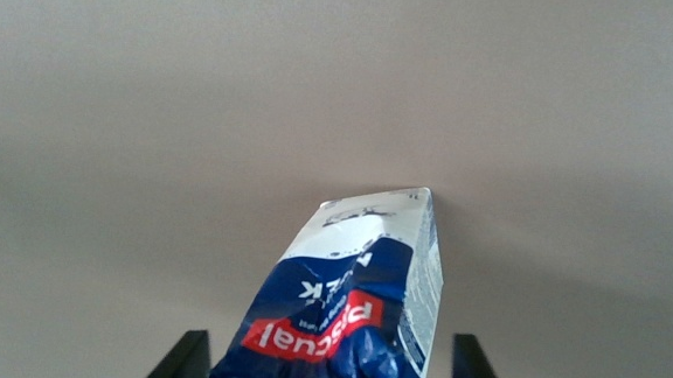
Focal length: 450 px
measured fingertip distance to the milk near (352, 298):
2.6 cm.
